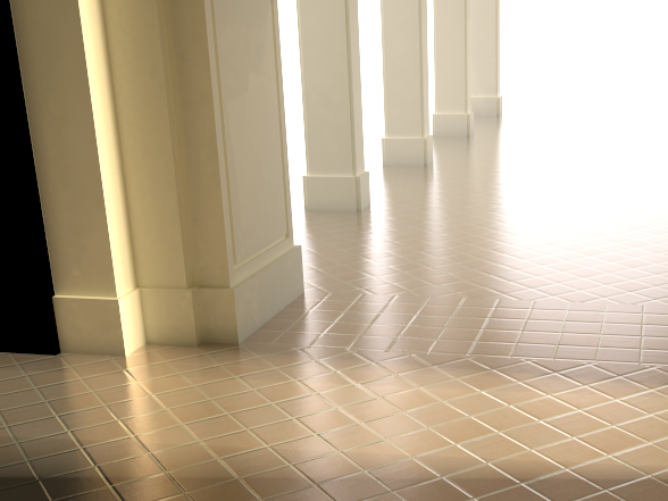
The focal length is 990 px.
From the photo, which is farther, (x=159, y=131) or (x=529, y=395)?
(x=159, y=131)

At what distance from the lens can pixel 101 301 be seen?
7.32 metres

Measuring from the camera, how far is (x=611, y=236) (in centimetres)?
1052

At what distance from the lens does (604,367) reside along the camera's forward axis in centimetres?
661

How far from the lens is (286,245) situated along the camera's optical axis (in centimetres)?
862

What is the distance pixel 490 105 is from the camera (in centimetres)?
2318

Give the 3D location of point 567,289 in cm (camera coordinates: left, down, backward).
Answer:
(-203, 33, -858)

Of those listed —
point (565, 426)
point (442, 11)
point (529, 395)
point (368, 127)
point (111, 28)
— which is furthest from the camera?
point (368, 127)

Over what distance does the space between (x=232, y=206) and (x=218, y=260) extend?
415 mm

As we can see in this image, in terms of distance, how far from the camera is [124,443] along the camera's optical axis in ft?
19.0

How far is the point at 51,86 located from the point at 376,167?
9349 mm

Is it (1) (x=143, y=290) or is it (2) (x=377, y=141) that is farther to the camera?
(2) (x=377, y=141)

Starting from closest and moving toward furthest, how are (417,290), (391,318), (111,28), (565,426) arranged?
(565,426), (111,28), (391,318), (417,290)

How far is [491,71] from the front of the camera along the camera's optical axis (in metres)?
23.0

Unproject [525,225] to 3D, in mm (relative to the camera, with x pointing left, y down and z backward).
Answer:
(-2171, -284, -11273)

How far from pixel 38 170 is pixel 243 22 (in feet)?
6.08

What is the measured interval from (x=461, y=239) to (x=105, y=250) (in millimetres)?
4575

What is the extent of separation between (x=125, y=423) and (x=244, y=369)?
1.09 m

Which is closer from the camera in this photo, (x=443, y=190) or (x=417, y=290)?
(x=417, y=290)

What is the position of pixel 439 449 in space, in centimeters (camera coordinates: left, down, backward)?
(-59, 111, -547)

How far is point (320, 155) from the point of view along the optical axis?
12548 millimetres

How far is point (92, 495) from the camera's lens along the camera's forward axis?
16.9 feet

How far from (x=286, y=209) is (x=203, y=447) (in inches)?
130
